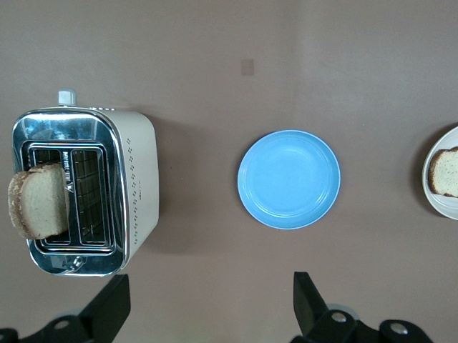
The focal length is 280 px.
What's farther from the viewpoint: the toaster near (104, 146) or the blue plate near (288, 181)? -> the blue plate
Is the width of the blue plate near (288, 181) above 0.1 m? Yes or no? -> yes
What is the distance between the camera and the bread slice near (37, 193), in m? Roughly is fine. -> 0.36 m
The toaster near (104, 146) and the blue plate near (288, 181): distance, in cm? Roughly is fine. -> 34 cm
